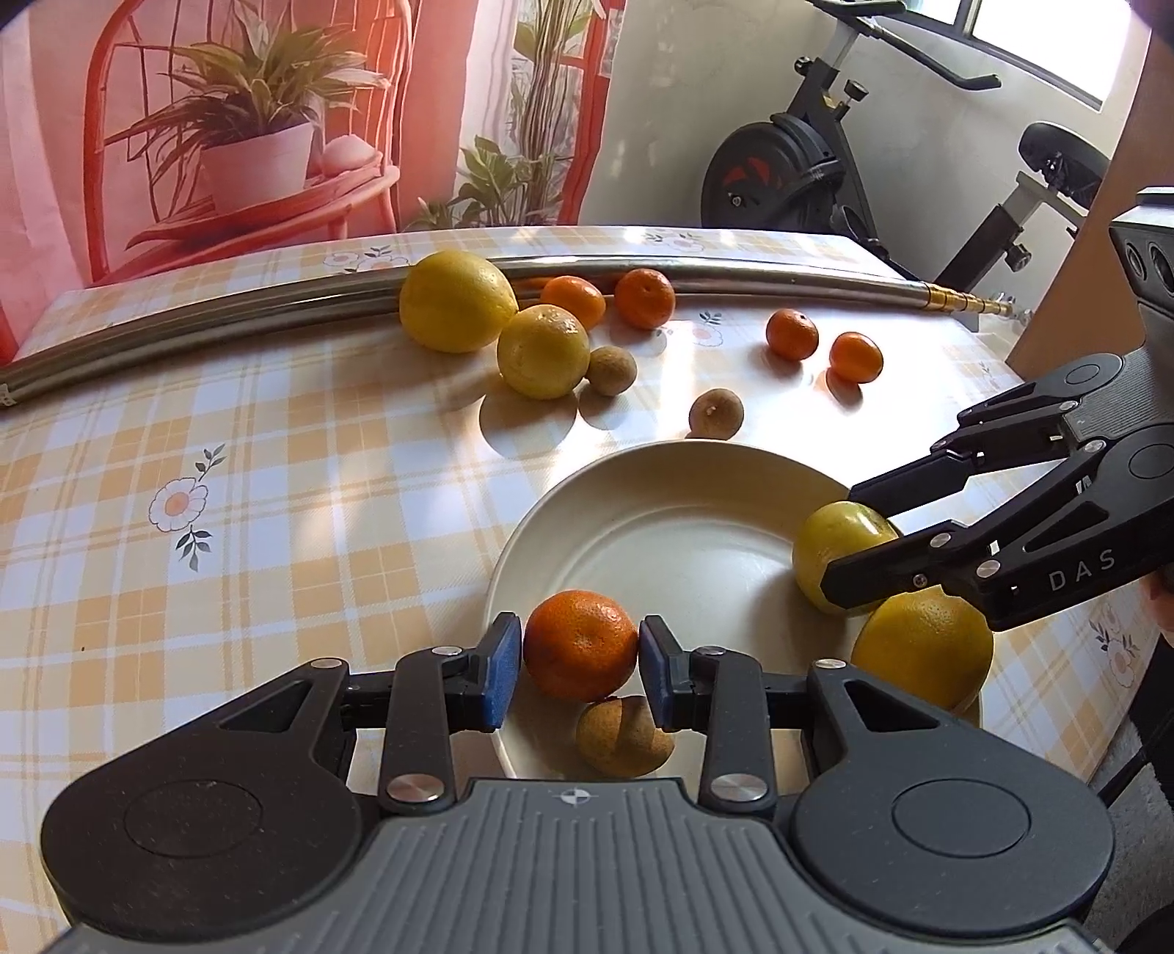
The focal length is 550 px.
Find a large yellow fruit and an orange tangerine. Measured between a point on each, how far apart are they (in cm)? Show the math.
Large yellow fruit: pixel (925, 650), depth ≈ 15.1 cm
Orange tangerine: pixel (580, 632), depth ≈ 14.4 cm
Offset in the image plane ≈ 11.6 cm
Depth offset = 15.1 - 14.4 = 0.7 cm
Straight-line distance = √(offset in the image plane² + depth offset²) = √(11.6² + 0.7²) = 11.6 cm
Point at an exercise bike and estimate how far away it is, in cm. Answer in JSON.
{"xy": [808, 162], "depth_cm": 100.2}
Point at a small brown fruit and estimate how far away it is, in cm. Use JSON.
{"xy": [624, 738], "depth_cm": 13.6}
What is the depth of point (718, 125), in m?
1.277
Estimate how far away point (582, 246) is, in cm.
42.0
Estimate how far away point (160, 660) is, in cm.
15.3
